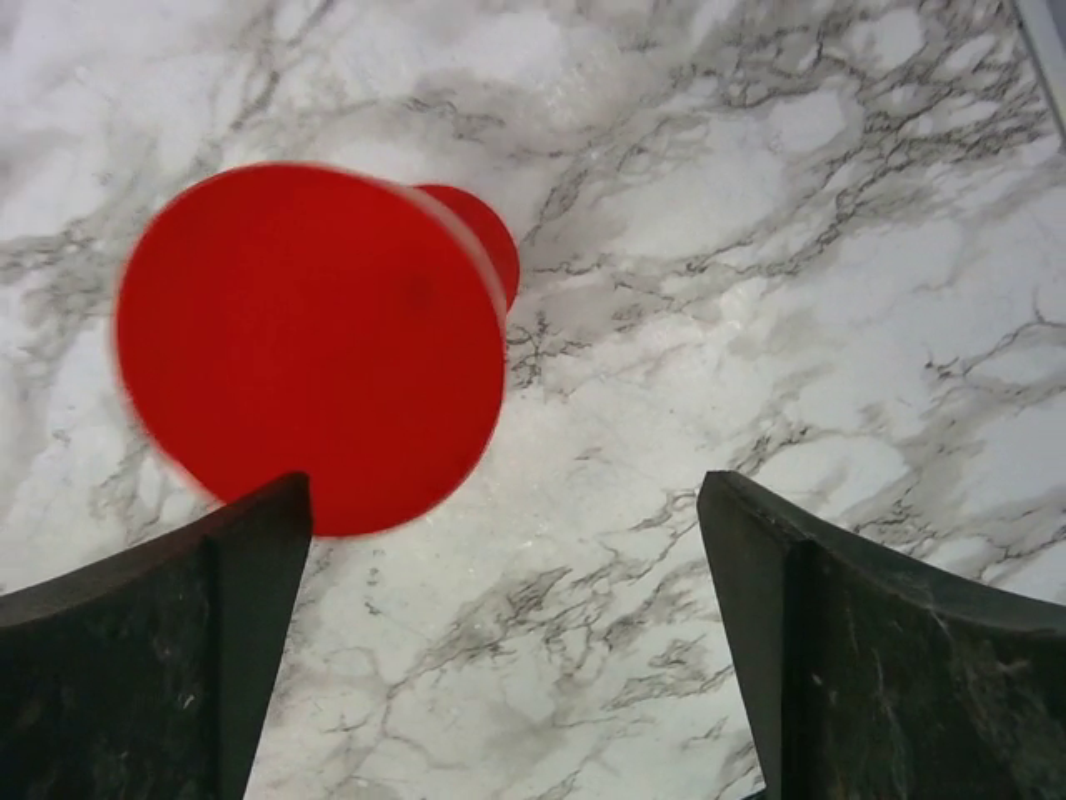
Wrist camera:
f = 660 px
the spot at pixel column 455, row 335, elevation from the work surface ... 0.164 m
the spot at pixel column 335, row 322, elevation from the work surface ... 0.161 m
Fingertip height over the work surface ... 0.164 m
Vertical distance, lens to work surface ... 0.298 m
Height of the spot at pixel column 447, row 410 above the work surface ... 0.164 m
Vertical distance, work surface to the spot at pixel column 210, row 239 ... 0.161 m
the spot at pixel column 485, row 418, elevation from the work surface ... 0.167 m
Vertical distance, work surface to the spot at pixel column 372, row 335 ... 0.161 m
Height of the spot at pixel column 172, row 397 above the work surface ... 0.164 m
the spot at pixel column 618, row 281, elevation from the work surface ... 0.000 m
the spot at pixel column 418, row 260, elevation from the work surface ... 0.165 m
